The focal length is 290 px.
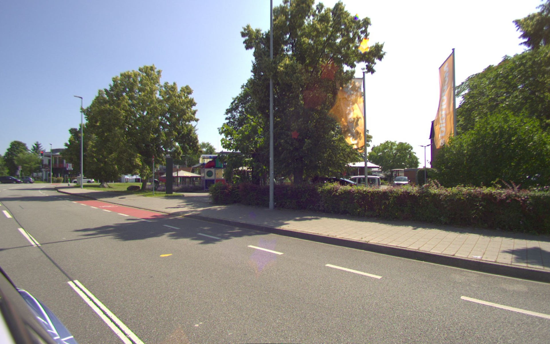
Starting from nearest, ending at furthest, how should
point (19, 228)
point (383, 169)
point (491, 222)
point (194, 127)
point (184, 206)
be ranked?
1. point (491, 222)
2. point (19, 228)
3. point (184, 206)
4. point (194, 127)
5. point (383, 169)

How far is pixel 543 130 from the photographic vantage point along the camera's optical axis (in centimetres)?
849

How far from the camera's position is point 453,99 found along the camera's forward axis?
10.8 meters

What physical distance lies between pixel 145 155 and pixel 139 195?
4662 mm

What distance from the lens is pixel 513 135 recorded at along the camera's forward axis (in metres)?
8.38

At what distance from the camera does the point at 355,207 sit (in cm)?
948

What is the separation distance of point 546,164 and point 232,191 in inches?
454

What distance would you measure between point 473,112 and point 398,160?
215 feet

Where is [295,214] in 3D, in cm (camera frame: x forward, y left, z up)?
(1040, -90, -154)

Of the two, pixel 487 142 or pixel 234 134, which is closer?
pixel 487 142

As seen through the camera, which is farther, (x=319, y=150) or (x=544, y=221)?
(x=319, y=150)

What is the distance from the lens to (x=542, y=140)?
7818mm

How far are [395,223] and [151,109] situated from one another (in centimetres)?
2044

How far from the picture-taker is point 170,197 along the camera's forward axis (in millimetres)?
21097

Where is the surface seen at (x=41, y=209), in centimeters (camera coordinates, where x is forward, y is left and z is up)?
(1339, 1074, -178)

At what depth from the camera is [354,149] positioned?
511 inches

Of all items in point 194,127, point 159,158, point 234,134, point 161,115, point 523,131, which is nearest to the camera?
point 523,131

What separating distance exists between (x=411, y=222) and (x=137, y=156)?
19.5 metres

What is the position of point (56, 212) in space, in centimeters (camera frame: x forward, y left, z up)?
(1237, 927, -175)

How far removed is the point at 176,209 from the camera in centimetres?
1348

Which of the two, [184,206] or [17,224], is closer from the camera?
[17,224]

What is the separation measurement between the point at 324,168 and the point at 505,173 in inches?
252

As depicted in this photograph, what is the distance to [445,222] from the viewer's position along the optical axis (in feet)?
25.3
